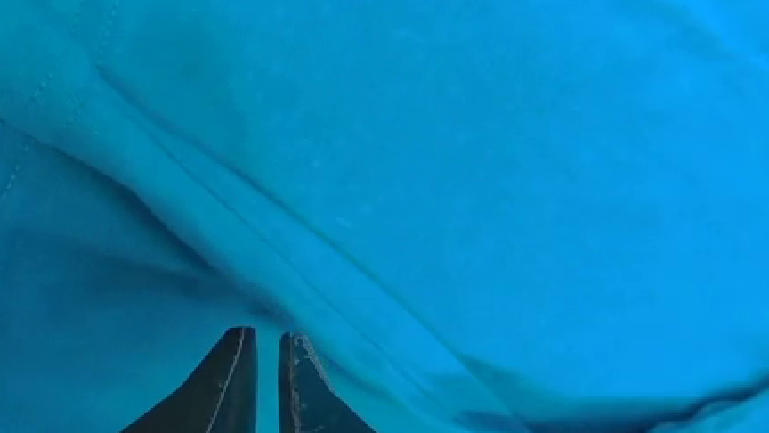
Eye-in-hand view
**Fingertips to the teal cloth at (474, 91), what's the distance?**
8.9cm

